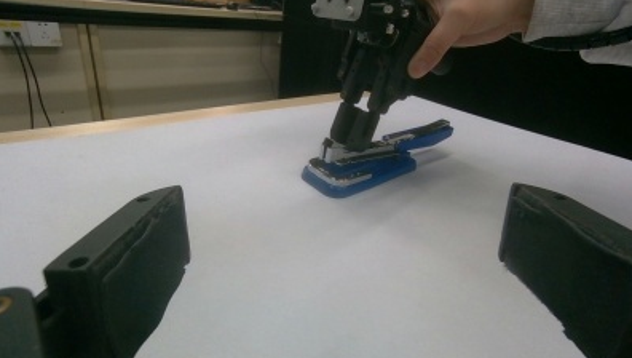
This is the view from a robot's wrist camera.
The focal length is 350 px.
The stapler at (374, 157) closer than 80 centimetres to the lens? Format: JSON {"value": true}
